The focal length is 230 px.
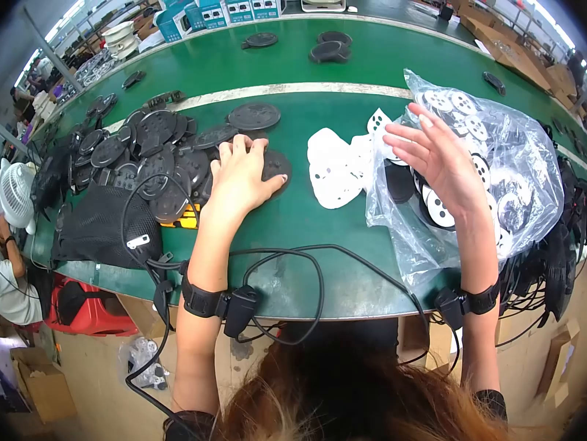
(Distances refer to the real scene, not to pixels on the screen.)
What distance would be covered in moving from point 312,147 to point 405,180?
0.510ft

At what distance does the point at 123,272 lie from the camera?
1.033ft

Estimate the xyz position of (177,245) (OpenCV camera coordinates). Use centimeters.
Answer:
(-18.3, 4.0, 32.3)

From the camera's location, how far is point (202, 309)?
23.3 cm

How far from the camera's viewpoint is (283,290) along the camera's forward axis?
0.29m

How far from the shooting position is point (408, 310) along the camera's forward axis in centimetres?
26.9

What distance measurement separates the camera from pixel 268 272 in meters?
0.30

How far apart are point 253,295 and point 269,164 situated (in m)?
0.19

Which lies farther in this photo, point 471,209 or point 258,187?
point 258,187

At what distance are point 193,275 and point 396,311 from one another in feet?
0.88

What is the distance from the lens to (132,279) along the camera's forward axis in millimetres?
310

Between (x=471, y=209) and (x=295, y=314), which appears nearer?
(x=471, y=209)

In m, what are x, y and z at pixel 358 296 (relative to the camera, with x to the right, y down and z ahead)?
(0.087, 0.101, 0.281)

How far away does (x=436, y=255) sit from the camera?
0.28 meters

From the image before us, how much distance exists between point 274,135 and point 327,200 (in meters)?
0.15

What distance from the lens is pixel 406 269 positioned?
0.28 metres

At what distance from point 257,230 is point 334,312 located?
155 mm

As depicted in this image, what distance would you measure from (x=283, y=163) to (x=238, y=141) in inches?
3.30

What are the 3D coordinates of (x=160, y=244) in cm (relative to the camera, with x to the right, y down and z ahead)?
(-21.5, 3.8, 31.7)

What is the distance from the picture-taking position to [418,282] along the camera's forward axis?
0.27 m
